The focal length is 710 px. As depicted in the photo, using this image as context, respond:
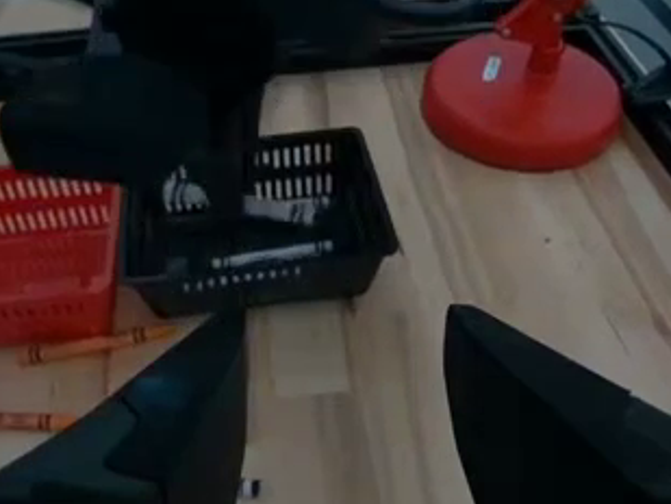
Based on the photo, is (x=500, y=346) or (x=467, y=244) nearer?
(x=500, y=346)

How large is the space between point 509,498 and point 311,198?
0.408m

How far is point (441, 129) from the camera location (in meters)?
0.532

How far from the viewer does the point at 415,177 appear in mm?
513

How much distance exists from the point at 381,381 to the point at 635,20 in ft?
7.692

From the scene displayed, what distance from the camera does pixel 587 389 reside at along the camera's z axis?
80 mm

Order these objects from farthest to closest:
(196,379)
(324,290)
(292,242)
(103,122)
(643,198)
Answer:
(643,198)
(292,242)
(324,290)
(103,122)
(196,379)

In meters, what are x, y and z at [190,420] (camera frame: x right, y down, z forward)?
(-0.014, 0.017, 0.069)

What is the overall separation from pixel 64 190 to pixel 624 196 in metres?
0.380

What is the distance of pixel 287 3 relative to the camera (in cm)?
24.3

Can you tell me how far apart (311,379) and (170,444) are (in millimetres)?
338

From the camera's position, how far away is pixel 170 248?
46.0 centimetres

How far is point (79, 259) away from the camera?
0.452 metres

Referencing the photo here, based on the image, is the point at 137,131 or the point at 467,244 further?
the point at 467,244

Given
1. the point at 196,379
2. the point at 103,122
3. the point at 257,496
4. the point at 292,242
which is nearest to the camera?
the point at 196,379

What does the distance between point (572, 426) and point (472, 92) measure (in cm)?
49.1

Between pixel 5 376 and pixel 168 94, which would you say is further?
pixel 5 376

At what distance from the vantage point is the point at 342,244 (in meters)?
0.460

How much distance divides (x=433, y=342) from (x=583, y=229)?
14.1 centimetres

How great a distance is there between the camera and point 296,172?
476 millimetres

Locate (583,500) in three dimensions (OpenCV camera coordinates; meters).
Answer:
(0.023, 0.023, 0.069)

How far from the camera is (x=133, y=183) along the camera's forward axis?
0.737 feet

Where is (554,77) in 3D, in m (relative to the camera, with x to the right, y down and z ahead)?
(0.167, -0.135, 0.549)
